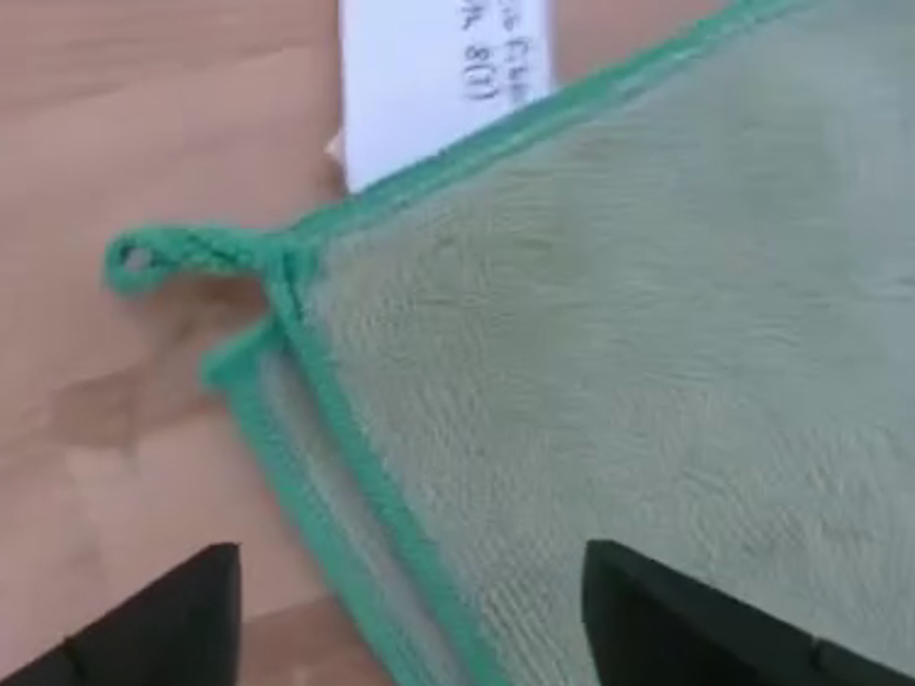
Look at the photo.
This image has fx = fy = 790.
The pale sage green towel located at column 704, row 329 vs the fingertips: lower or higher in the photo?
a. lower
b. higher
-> b. higher
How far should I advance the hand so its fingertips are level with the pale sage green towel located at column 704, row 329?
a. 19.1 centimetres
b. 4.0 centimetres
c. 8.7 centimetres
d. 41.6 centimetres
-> b. 4.0 centimetres
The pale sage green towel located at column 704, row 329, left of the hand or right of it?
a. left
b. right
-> b. right
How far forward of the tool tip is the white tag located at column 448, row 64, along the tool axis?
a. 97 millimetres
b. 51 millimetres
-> b. 51 millimetres
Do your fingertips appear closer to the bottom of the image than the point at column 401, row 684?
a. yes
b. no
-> b. no
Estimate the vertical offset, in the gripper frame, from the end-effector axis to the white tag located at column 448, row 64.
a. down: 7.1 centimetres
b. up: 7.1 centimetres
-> b. up: 7.1 centimetres
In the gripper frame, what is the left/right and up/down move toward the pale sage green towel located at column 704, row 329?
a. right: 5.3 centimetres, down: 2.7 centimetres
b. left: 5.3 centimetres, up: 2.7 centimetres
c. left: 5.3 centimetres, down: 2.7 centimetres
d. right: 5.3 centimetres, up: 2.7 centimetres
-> d. right: 5.3 centimetres, up: 2.7 centimetres
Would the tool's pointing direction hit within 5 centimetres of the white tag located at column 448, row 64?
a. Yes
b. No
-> b. No
